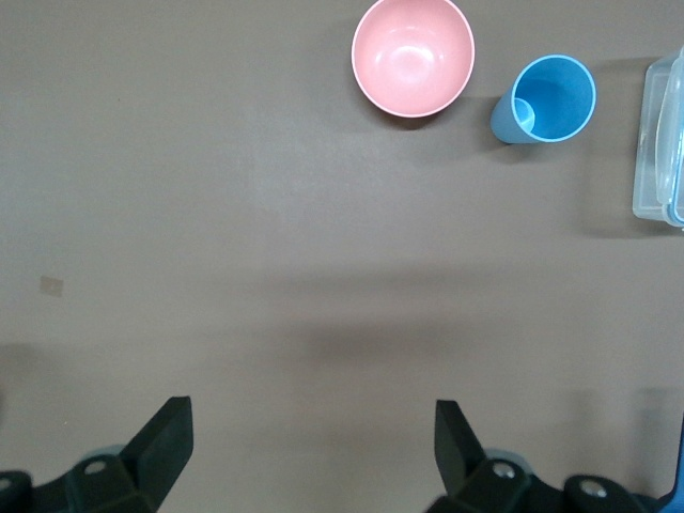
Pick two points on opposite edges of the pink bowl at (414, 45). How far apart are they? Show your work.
Real size ≈ 13.5 cm
Edges: (352, 58), (473, 58)
Apparent size = 473 - 352 = 121 px
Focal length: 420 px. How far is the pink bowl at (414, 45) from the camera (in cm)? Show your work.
Depth = focal length · real size / apparent size = 420 · 13.5 / 121 = 46.9 cm
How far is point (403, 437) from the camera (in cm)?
56.5
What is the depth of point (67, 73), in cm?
51.4
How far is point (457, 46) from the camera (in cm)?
46.6
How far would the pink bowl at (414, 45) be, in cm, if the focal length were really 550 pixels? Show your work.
Depth = focal length · real size / apparent size = 550 · 13.5 / 121 = 61.4 cm
